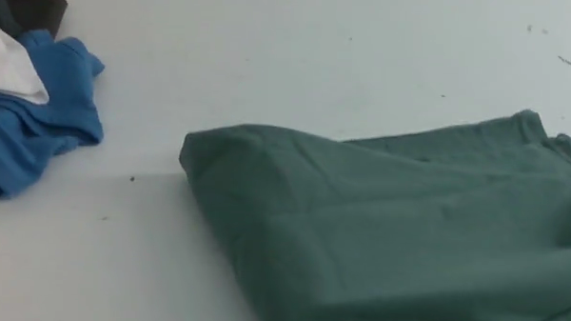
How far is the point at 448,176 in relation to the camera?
2.038ft

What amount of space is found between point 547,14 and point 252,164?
0.499m

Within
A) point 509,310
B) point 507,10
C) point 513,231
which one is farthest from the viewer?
point 507,10

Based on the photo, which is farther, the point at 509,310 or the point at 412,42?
the point at 412,42

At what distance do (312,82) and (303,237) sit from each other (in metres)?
0.273

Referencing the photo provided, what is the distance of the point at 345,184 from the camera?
1.903ft

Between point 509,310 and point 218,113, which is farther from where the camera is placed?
point 218,113

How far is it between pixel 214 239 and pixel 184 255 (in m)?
0.026

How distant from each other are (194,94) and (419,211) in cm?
24.8

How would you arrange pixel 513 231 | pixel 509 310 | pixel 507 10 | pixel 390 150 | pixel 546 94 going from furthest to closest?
pixel 507 10 > pixel 546 94 > pixel 390 150 > pixel 513 231 > pixel 509 310

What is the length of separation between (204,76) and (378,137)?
0.551 feet

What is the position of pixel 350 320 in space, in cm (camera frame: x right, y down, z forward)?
(3.7, 9.2, 49.0)

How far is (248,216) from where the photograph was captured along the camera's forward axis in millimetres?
551

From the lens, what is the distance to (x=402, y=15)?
0.894 metres

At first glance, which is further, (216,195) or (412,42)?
(412,42)

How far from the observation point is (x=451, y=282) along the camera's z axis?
0.518 m

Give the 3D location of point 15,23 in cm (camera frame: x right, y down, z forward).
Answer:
(-21.9, -11.2, 74.6)

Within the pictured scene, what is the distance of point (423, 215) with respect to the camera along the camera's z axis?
0.582 meters

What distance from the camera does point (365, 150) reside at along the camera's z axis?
0.610 metres

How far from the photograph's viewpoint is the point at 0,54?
66.0cm

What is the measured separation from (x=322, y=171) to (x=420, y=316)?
13.1cm

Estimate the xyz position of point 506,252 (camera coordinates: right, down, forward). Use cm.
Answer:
(15.0, 6.3, 56.9)

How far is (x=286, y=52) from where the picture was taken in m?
0.811
